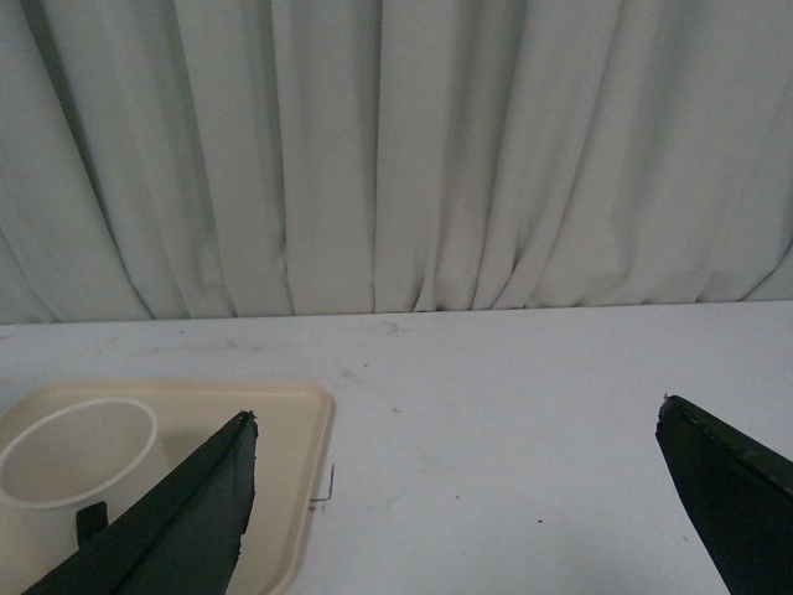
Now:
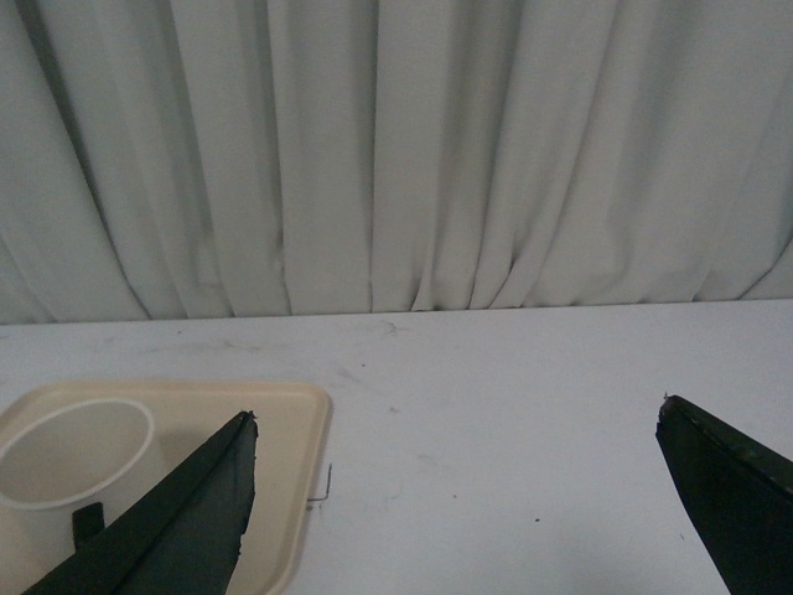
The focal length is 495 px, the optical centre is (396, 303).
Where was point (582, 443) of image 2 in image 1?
[586, 444]
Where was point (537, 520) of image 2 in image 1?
[539, 521]
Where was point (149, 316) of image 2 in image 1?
[152, 316]
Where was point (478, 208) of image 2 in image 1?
[481, 209]
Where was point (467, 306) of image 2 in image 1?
[470, 307]
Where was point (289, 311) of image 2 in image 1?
[291, 312]
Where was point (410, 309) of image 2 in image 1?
[413, 309]
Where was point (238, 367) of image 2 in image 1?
[241, 367]
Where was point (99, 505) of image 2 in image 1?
[103, 504]
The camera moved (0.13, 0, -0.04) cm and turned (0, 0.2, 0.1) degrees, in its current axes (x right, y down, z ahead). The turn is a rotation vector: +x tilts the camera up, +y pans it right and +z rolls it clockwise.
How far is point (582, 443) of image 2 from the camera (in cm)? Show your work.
In image 1: (586, 444)
Lens distortion: small
Without the rotation = (586, 444) rotated by (0, -0.2, -0.1) degrees = (584, 443)
Disparity in x = 584 - 582 = 2 px, too small to triangulate
Depth ≈ 43.8 cm
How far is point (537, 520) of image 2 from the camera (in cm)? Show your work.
In image 1: (539, 521)
Lens distortion: small
Without the rotation = (539, 521) rotated by (0, -0.2, -0.1) degrees = (538, 521)
Disparity in x = 538 - 537 = 1 px, too small to triangulate
Depth ≈ 37.3 cm
